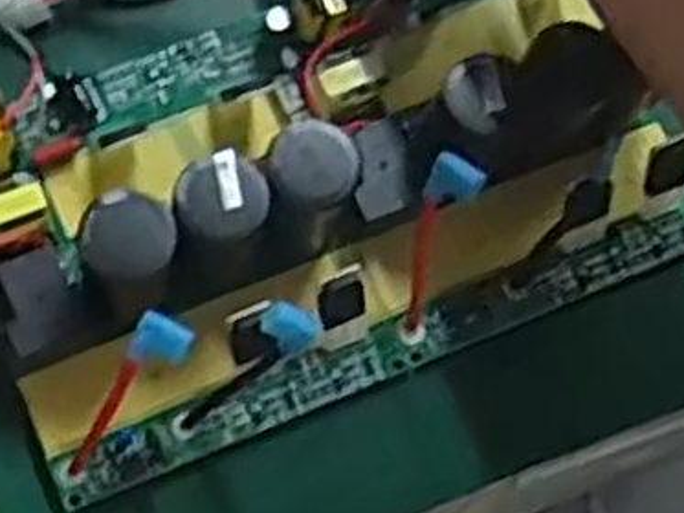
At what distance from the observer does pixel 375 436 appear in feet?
1.359

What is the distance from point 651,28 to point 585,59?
0.050 meters

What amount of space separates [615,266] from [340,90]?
0.111 meters

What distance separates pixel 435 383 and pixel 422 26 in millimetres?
126

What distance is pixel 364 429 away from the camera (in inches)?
16.30

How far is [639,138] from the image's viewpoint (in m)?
0.442

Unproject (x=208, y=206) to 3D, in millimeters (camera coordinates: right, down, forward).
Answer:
(-40, -15, 374)

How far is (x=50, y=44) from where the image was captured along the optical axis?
44.0cm

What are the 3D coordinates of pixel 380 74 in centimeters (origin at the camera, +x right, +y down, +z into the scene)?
(1.1, -6.0, 42.1)

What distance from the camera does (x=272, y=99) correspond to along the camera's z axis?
0.439 m

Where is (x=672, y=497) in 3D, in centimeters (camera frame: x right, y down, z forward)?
(27.0, 20.2, 110.0)

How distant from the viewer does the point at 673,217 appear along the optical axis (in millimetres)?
449

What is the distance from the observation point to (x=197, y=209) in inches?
14.73

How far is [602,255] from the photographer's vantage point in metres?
0.444

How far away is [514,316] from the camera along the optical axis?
433mm
